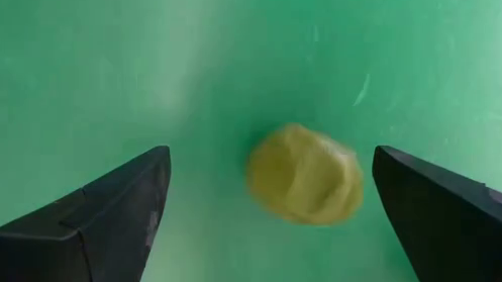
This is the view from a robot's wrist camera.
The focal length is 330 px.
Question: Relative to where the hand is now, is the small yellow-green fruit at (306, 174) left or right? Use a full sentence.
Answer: To grasp the small yellow-green fruit at (306, 174), the jaws have to slide right.

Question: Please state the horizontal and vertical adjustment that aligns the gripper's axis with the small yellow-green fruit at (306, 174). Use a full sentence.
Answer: The alignment correction needed for the small yellow-green fruit at (306, 174) in the tool frame is 0.6 in to the right and 0.9 in down.

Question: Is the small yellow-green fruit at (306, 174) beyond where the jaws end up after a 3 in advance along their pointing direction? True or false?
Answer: false

